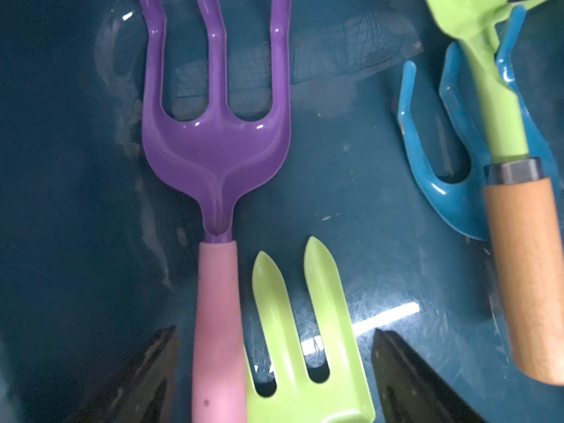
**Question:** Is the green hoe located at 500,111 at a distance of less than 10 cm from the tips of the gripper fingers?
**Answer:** No.

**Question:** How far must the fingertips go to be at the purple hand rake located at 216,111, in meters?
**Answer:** I estimate 0.094 m.

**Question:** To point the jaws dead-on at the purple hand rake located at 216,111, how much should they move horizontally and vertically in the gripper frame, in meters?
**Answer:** You'd move 0.027 m left and 0.061 m up.

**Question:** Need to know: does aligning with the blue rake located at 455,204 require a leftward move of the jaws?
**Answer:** No.

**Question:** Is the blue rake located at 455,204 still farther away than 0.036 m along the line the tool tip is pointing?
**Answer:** Yes.

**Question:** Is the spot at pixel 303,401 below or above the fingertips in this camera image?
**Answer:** In the camera image, the spot at pixel 303,401 is below the fingertips.

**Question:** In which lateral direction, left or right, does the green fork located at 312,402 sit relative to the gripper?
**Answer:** Should be right.

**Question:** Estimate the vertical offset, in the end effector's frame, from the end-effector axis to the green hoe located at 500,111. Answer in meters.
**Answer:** For the arm to point straight at the green hoe located at 500,111, its up/down shift in the end effector's frame is 0.065 m up.

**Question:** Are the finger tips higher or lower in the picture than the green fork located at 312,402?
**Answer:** In the picture, the finger tips appear higher than the green fork located at 312,402.

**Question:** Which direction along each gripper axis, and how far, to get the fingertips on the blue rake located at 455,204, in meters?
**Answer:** Shift 0.091 m right, 0.021 m up and 0.054 m forward.

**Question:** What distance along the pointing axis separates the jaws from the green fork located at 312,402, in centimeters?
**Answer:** 1.0 cm along the approach axis.

